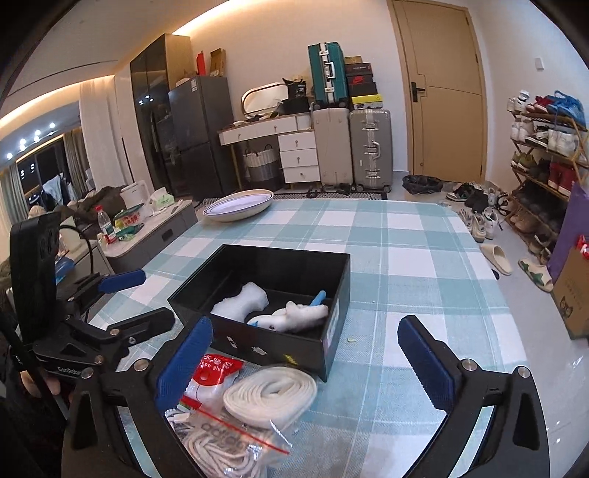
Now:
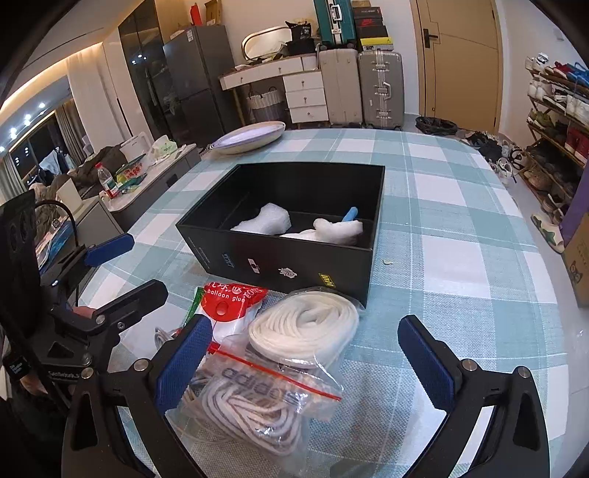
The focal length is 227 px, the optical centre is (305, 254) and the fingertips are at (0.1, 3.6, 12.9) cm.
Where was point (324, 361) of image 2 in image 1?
[280, 425]
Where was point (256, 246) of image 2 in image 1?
[233, 328]
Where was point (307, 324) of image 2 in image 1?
[270, 395]
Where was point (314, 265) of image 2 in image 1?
[279, 348]
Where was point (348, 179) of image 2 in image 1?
[317, 265]
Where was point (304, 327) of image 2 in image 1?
[268, 397]
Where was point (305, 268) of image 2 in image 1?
[273, 349]
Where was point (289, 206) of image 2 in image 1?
[268, 284]
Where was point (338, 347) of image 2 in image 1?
[295, 414]
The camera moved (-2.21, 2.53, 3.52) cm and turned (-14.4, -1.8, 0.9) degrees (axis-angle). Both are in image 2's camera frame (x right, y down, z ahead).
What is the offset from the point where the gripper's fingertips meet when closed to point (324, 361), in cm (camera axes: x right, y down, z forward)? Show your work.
In image 1: (280, 425)
Lens distortion: too large to triangulate
Depth ≈ 11.6 cm
Right of the camera ≈ 1.0 cm
Down from the camera ≈ 6.0 cm
Offset = (right, down, depth) - fingertips = (1.0, 6.0, 11.6) - (0.1, 3.6, 12.9) = (0.9, 2.4, -1.3) cm
If I closed now, would that point be between the fingertips? no
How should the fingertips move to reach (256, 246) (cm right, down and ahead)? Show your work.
In image 1: (233, 328)
Lens distortion: too large to triangulate
Depth ≈ 16.8 cm
Right of the camera = (x - centre x) · depth / focal length = (256 - 305) · 16.8 / 227 = -3.6 cm
Down from the camera = (y - centre y) · depth / focal length = (246 - 254) · 16.8 / 227 = -0.6 cm
Offset = (right, down, depth) - fingertips = (-3.6, -0.6, 16.8) - (0.1, 3.6, 12.9) = (-3.7, -4.2, 3.9) cm
If I closed now, would that point be between the fingertips? no
